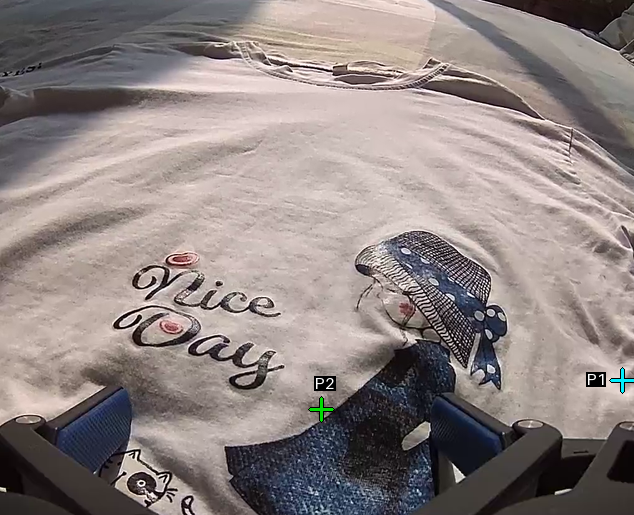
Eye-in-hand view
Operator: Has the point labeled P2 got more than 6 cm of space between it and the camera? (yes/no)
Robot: yes
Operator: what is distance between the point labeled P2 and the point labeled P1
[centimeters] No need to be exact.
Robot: 13 cm
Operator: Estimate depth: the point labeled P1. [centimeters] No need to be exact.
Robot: 17 cm
